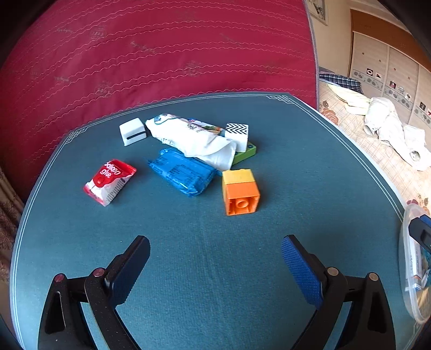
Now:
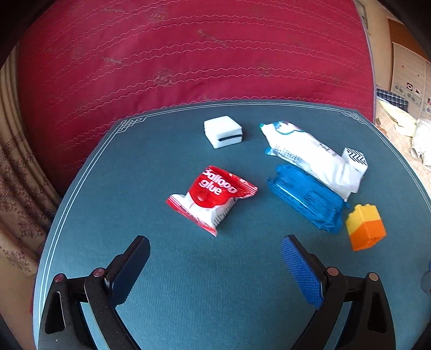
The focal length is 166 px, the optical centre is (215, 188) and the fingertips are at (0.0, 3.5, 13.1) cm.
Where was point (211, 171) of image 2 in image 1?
[109, 162]
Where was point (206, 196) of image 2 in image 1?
[103, 180]
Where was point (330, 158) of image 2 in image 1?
[194, 134]
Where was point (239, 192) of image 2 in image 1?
[123, 174]
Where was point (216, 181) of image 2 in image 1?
[110, 169]
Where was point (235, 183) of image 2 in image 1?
[122, 168]
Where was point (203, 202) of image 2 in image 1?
[100, 184]
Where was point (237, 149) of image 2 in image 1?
[142, 143]
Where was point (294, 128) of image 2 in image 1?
[168, 118]
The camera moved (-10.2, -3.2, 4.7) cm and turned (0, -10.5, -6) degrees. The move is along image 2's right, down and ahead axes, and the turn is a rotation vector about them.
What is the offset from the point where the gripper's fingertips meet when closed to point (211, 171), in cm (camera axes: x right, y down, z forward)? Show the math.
Same point in image 1: (109, 162)
Lens distortion: too large to triangulate
Depth by eye ≈ 17.4 cm
Right of the camera = (x − centre x) × depth / focal length = (211 − 215) × 17.4 / 166 = -0.4 cm
Down from the camera = (y − centre y) × depth / focal length = (171 − 188) × 17.4 / 166 = -1.8 cm
From the fingertips = (right, down, depth) − fingertips = (-0.4, -1.8, 17.4) − (0.0, 3.5, 13.1) = (-0.4, -5.3, 4.3) cm
Would closing now pinch that exact spot? no
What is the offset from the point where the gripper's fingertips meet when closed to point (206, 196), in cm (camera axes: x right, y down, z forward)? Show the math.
Same point in image 1: (103, 180)
Lens distortion: too large to triangulate
Depth by eye ≈ 15.5 cm
Right of the camera = (x − centre x) × depth / focal length = (206 − 215) × 15.5 / 166 = -0.8 cm
Down from the camera = (y − centre y) × depth / focal length = (196 − 188) × 15.5 / 166 = 0.7 cm
From the fingertips = (right, down, depth) − fingertips = (-0.8, 0.7, 15.5) − (0.0, 3.5, 13.1) = (-0.8, -2.8, 2.4) cm
Would closing now pinch that exact spot? no
